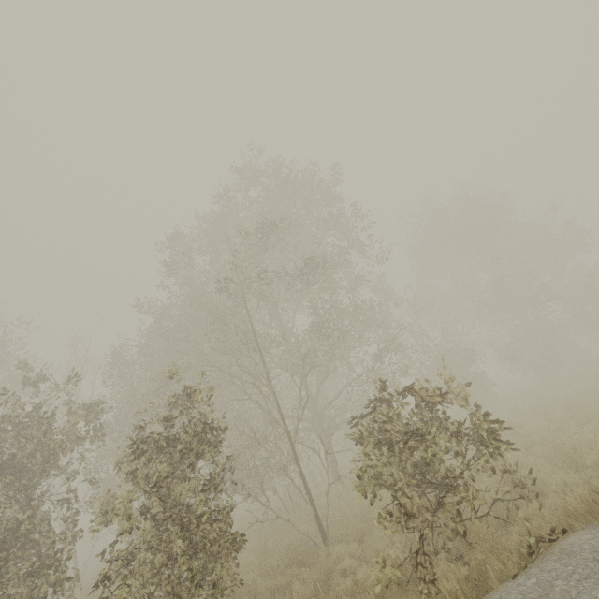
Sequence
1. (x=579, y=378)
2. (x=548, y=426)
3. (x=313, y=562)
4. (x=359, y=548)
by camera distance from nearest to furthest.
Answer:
(x=359, y=548)
(x=313, y=562)
(x=548, y=426)
(x=579, y=378)

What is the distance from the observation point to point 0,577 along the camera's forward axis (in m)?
6.20

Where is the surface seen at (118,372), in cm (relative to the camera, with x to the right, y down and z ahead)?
(-926, 371, 1531)

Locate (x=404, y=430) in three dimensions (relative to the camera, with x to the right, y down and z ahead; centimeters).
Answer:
(214, 265, 608)

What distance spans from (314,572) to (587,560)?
5233 millimetres

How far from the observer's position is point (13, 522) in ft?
22.4

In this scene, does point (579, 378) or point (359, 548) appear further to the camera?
point (579, 378)

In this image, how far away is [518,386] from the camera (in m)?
26.2

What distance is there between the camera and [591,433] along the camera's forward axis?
8.79m

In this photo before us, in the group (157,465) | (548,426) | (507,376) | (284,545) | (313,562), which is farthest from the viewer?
(507,376)

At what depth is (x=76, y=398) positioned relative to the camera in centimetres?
2039

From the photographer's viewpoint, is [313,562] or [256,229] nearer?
[313,562]

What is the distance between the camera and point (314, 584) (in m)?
6.45

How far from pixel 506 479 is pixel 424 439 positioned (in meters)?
3.32

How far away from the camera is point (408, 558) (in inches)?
203

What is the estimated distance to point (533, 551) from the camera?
4375mm

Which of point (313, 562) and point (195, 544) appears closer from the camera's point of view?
point (195, 544)

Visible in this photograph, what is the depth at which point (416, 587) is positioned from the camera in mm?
4871

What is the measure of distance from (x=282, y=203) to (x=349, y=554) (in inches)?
616

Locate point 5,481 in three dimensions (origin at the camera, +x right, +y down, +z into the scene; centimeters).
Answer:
(-666, 412, 678)

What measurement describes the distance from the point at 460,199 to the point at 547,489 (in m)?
26.8

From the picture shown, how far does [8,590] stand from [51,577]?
626mm

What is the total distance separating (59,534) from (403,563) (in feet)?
24.7
